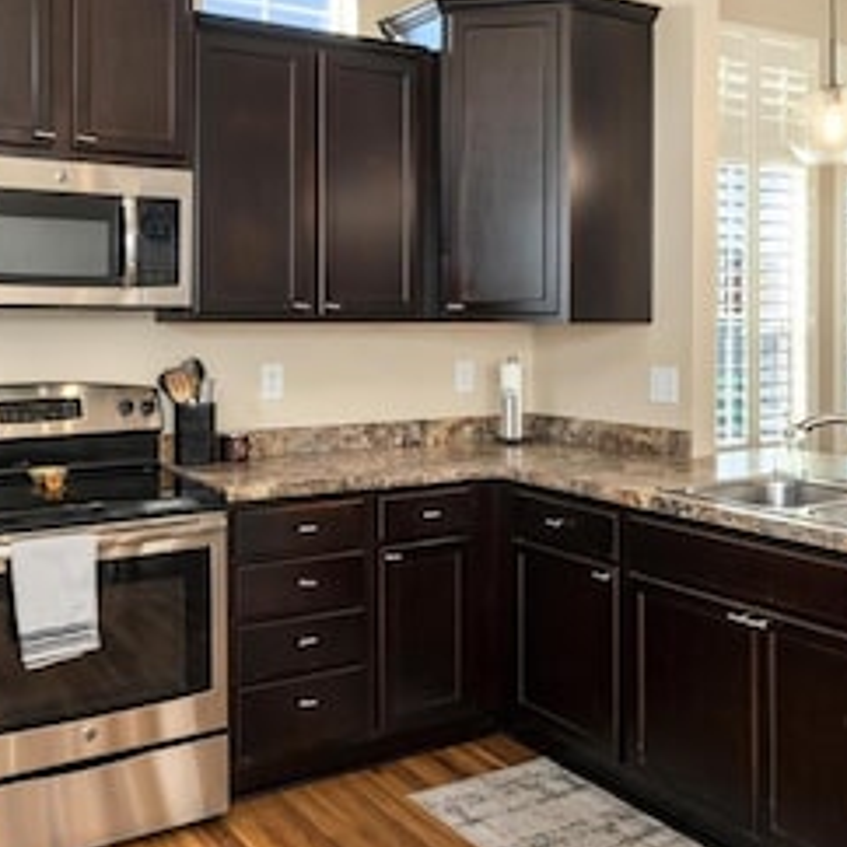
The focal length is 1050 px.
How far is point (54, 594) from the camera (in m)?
2.727
